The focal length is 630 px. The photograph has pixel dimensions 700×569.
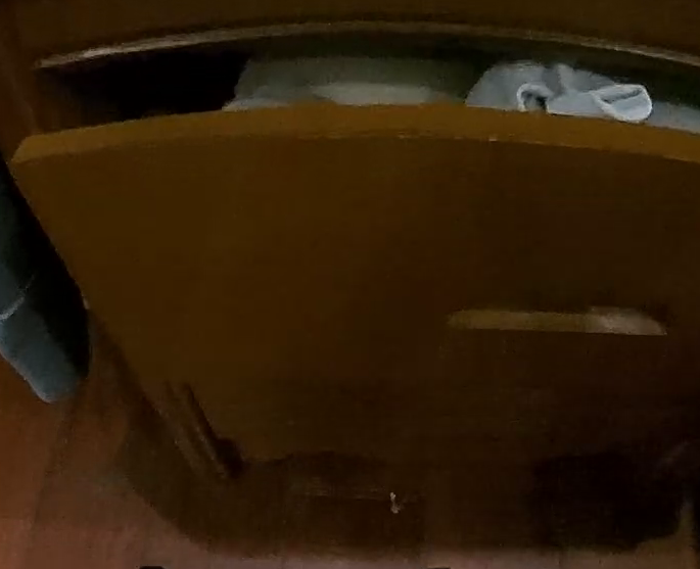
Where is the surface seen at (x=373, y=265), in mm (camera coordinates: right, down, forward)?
(9, -8, 247)

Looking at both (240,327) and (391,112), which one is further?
(240,327)

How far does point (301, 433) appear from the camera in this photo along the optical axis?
17.07 inches

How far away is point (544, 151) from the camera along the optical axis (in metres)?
0.190

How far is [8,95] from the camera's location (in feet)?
0.705

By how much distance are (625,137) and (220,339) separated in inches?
8.08

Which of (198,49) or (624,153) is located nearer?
(624,153)

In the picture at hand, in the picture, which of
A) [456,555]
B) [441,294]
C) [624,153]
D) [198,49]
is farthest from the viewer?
[456,555]

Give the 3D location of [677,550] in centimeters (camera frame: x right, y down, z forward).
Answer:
(28.2, 20.7, 44.4)

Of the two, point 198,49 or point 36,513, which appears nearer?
point 198,49

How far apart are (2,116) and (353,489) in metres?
0.395

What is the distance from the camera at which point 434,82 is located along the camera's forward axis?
0.826 feet

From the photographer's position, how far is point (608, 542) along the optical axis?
45.4cm

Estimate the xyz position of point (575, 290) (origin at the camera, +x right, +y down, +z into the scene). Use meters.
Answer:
(0.094, 0.000, 0.253)

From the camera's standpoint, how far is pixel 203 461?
49.5 centimetres

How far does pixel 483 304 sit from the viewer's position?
0.875 ft

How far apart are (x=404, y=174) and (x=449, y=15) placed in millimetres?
60

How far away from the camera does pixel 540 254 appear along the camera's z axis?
234 mm

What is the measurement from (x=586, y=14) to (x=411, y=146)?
0.082 m

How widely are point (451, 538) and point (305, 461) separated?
140 mm

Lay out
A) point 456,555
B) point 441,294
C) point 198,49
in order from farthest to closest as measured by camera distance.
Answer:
point 456,555
point 441,294
point 198,49

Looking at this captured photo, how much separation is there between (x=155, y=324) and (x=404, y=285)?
12.1 cm

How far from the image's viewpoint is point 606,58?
218mm
